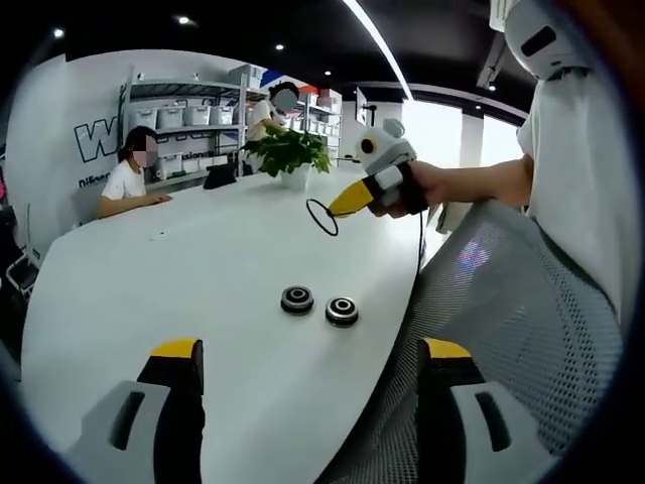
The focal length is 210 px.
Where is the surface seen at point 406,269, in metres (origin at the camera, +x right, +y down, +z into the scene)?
(0.169, 0.047, 0.382)

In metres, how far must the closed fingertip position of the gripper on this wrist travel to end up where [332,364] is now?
0.11

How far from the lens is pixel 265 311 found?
0.27 metres

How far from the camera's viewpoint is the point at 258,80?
229.2cm

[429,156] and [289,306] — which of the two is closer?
[289,306]

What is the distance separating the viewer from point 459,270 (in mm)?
255

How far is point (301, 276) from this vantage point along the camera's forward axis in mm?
349

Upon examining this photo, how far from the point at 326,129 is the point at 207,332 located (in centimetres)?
481.1

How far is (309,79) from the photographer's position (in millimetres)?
3761

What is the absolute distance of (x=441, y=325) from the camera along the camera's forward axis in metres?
0.21

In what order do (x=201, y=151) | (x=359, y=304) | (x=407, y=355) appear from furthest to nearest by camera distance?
1. (x=201, y=151)
2. (x=359, y=304)
3. (x=407, y=355)

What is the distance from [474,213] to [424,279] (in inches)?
5.77

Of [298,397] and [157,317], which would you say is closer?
[298,397]

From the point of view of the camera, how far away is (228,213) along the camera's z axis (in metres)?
0.63

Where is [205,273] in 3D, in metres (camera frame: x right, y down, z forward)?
(-0.200, 0.050, 0.335)

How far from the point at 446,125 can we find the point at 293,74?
392.4 centimetres

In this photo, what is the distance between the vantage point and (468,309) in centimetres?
18.6

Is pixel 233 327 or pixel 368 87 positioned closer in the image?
pixel 233 327

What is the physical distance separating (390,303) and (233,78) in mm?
3304

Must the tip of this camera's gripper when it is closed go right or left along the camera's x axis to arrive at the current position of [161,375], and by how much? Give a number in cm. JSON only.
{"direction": "left", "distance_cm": 7.0}

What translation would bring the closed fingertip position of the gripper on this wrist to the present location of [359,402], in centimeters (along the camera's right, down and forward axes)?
(3.6, 9.3, 4.6)

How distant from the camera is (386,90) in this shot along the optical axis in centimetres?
445.9

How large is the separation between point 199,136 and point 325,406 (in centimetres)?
323.3

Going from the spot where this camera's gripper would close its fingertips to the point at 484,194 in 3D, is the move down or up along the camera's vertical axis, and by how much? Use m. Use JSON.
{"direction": "up", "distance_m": 0.140}

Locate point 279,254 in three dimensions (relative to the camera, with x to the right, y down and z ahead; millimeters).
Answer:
(-76, 18, 413)

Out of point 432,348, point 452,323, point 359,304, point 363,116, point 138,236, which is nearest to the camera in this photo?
point 432,348

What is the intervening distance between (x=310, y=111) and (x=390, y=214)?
4.50 m
